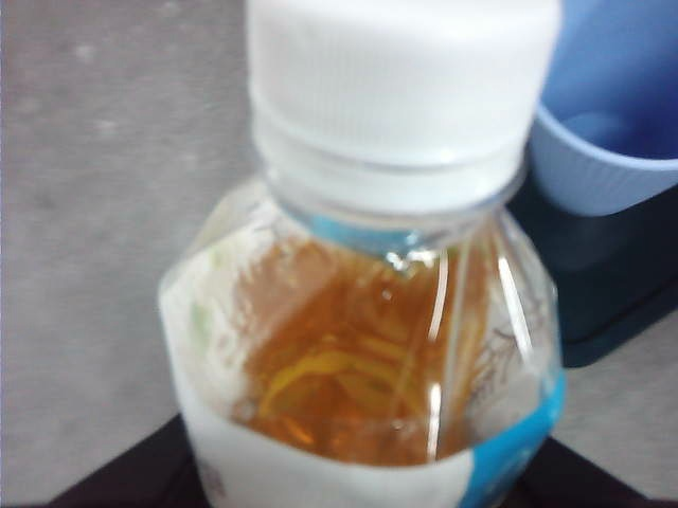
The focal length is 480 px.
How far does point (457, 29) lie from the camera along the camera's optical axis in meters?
0.242

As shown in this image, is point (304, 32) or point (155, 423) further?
point (155, 423)

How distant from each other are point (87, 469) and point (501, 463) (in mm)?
329

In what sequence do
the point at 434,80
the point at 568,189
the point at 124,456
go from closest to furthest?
the point at 124,456 → the point at 568,189 → the point at 434,80

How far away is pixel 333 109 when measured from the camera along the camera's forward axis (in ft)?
0.884

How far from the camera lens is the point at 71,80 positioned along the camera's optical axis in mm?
378

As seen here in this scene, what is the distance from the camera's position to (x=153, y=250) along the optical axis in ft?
1.078

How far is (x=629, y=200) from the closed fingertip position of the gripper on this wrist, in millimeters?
155

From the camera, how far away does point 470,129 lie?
0.837 feet

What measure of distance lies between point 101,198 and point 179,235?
0.076 m

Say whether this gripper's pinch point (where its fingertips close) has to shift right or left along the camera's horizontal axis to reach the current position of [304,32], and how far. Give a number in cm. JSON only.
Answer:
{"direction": "left", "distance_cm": 2.4}

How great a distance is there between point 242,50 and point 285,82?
0.249 feet

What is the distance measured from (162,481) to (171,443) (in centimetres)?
1.1

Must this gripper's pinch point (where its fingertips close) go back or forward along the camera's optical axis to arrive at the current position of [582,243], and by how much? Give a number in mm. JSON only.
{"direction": "forward", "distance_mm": 118}

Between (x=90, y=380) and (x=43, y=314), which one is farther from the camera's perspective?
(x=43, y=314)

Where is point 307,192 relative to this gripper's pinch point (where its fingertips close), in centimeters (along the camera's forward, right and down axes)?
(15.8, -2.4, -6.6)

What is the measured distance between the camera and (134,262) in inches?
13.06

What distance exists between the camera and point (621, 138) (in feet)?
0.793

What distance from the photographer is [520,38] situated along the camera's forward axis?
0.719 feet

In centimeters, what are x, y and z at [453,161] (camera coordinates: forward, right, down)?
(26.8, 6.0, -5.2)

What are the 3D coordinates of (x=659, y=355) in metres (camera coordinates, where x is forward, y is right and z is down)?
(0.227, 0.147, 0.047)

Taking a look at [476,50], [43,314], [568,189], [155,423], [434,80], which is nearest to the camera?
[568,189]

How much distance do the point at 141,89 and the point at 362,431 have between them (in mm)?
331

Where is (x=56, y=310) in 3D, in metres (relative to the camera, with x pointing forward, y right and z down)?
(0.346, -0.208, 0.040)

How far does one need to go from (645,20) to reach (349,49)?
141mm

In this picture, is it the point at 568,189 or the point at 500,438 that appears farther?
the point at 568,189

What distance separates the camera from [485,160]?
0.860 ft
